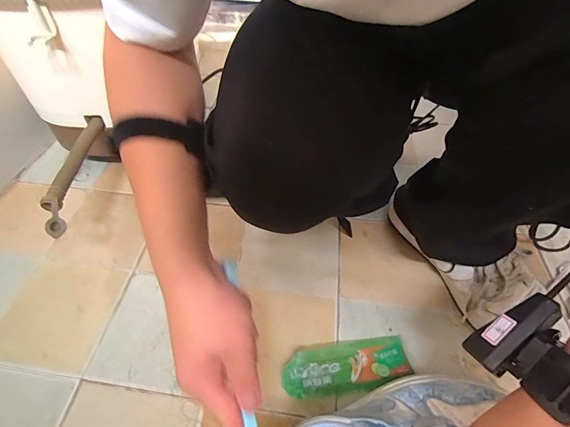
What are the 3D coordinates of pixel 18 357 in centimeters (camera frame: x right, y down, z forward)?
(-33.6, 18.2, 39.8)

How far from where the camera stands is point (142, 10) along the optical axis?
24.8cm

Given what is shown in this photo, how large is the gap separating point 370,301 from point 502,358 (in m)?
0.220

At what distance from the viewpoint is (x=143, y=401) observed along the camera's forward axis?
37.3cm

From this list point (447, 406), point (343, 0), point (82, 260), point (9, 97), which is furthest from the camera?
point (9, 97)

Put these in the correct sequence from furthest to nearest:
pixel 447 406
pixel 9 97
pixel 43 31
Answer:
pixel 9 97
pixel 43 31
pixel 447 406

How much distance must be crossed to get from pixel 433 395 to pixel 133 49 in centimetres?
42.9

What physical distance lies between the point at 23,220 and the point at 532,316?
0.708m

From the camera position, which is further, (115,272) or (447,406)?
(115,272)

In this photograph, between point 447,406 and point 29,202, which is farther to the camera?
point 29,202

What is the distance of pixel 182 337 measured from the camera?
9.19 inches

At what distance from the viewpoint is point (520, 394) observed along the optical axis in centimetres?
23.5

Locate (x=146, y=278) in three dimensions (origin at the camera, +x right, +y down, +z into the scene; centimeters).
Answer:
(-20.7, 9.7, 48.2)

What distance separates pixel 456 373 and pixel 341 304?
15.3 centimetres

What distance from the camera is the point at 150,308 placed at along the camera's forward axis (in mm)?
446

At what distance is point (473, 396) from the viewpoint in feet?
1.116

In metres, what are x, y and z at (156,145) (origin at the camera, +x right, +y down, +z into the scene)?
(-0.104, -0.055, 0.263)

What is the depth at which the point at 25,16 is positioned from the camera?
412 mm

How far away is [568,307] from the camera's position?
1.544 feet

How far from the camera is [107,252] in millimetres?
512

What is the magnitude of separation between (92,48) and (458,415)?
25.97 inches

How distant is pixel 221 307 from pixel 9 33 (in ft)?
1.619

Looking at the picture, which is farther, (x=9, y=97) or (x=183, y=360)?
(x=9, y=97)
